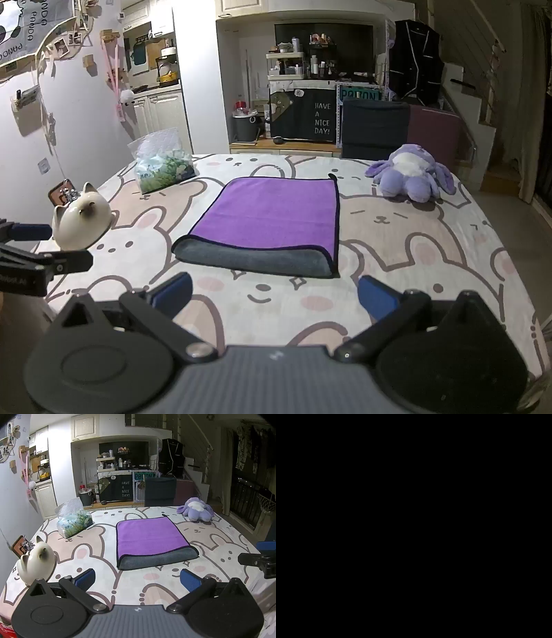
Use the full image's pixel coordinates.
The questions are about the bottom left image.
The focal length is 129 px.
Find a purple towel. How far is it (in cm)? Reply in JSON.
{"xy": [148, 538], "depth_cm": 54.9}
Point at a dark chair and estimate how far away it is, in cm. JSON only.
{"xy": [160, 491], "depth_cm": 139.4}
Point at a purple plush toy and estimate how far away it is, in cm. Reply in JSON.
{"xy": [196, 511], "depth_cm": 66.1}
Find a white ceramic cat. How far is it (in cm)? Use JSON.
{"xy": [37, 560], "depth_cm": 31.8}
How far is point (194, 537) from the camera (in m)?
0.56
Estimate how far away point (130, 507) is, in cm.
230.9
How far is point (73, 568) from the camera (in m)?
0.41
